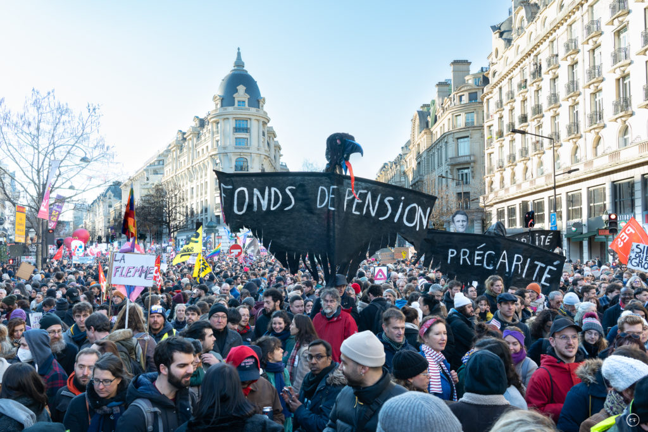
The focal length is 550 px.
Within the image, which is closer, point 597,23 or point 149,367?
point 149,367

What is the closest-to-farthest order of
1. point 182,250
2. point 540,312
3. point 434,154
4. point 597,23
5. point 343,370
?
point 343,370 → point 540,312 → point 182,250 → point 597,23 → point 434,154

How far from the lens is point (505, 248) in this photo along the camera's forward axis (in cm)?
952

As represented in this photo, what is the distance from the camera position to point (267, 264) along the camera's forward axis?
29953mm

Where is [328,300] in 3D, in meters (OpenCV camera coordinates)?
(0.04, 0.88, 5.77)

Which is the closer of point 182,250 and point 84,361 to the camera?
point 84,361

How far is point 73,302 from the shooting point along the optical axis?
1027cm

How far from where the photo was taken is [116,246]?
51344 mm

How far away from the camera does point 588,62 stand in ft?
112

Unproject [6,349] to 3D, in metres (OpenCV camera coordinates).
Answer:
(-2.92, 1.23, 5.10)

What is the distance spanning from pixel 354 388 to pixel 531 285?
22.4 feet

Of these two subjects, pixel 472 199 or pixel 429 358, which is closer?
pixel 429 358

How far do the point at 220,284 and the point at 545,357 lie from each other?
10.7m

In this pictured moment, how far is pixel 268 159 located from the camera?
7950cm

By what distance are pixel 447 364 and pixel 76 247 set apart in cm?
2323

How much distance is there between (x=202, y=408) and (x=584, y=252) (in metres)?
37.2

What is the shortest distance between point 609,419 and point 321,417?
194 cm

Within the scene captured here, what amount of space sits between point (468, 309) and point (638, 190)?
27.2 m

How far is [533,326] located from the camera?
5.85 metres

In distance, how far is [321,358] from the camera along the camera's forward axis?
415 cm

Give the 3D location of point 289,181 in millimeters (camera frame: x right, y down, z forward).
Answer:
(-396, -400, 6371)

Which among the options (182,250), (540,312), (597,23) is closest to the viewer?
(540,312)

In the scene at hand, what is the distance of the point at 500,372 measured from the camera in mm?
3104
